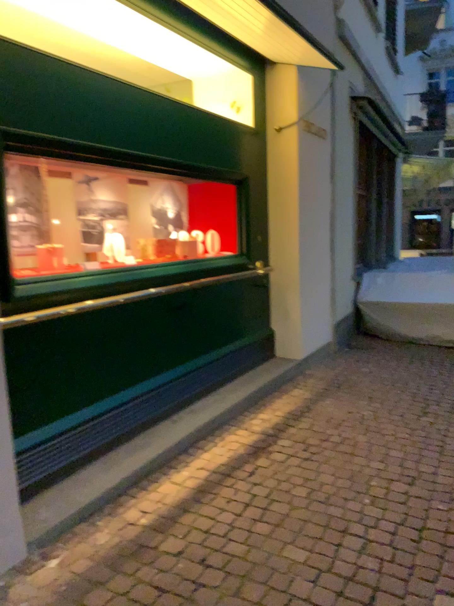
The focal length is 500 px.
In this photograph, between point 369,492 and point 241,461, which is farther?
point 241,461

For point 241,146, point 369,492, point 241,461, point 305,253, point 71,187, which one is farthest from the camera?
point 305,253

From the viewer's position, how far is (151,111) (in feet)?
10.7

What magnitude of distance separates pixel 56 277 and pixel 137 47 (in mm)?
2064

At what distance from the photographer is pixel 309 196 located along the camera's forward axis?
494 centimetres

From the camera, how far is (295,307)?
4.90 metres

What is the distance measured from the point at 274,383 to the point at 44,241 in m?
2.32

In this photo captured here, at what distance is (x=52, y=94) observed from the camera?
2545 mm

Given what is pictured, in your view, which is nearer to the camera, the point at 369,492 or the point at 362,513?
the point at 362,513

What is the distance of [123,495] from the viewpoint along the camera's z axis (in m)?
2.62

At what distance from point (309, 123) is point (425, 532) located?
12.1 ft

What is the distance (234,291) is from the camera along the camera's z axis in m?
4.31

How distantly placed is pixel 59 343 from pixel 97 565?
1.09 m

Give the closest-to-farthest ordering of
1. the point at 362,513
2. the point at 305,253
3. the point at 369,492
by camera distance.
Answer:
the point at 362,513, the point at 369,492, the point at 305,253

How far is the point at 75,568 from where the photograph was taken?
207 cm

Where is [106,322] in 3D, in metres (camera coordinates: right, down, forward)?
(-0.70, 0.15, 2.97)

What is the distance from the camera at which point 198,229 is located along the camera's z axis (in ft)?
15.2

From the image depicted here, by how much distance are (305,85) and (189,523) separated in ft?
13.0

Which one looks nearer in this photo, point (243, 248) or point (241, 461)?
point (241, 461)

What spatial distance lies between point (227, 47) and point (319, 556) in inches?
142

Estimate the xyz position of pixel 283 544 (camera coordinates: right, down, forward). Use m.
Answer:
(0.26, 1.11, 2.25)

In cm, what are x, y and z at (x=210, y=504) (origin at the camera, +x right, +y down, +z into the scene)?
(-8, 106, 257)

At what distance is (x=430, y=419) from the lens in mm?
3820
